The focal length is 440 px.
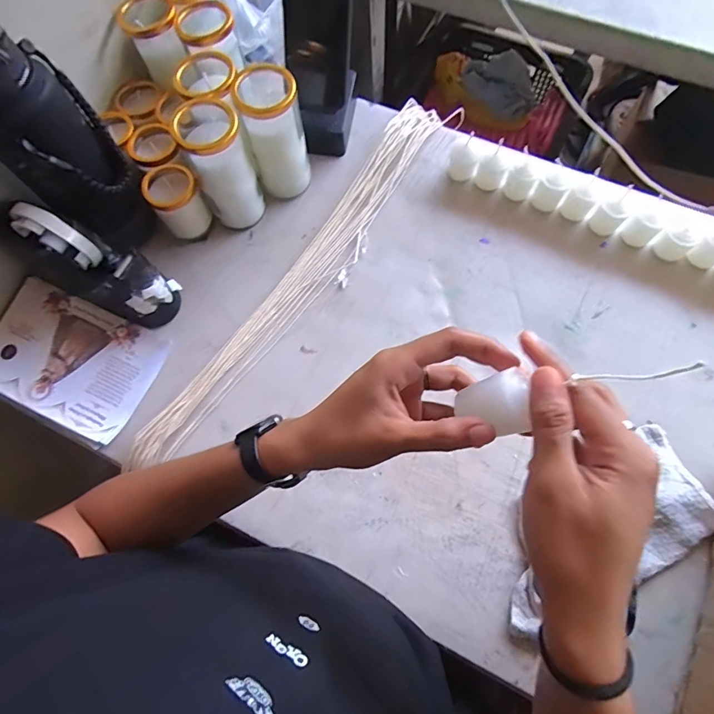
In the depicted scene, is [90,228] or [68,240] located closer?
[68,240]

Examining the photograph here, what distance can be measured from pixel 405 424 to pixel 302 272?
33.7cm

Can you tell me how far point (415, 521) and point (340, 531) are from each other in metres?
0.078

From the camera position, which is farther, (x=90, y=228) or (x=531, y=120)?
(x=531, y=120)

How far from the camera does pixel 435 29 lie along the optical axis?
45.41 inches

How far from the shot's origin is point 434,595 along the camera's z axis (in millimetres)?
426

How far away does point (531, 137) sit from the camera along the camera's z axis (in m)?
1.044

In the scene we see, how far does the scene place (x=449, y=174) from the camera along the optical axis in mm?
602

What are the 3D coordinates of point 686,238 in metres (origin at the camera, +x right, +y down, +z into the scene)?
(0.386, -0.138, 0.513)

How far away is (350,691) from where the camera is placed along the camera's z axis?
0.829 ft

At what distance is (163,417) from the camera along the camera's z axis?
484mm

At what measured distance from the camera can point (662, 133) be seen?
100.0 cm

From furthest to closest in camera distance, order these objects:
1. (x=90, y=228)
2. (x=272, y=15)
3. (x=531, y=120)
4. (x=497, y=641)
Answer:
(x=531, y=120) → (x=272, y=15) → (x=90, y=228) → (x=497, y=641)

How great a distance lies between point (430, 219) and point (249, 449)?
16.01 inches

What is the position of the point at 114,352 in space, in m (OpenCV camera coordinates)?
(-0.295, -0.005, 0.532)

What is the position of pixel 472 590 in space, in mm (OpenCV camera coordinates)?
(114, 228, 429)

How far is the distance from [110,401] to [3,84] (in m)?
0.319

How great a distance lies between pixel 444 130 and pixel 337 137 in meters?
0.159

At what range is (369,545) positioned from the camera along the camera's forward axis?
17.70 inches

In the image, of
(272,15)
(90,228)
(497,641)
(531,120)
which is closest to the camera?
(497,641)

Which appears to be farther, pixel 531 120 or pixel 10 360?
pixel 531 120

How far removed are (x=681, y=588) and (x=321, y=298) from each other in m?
0.480

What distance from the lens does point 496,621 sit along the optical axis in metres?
0.418
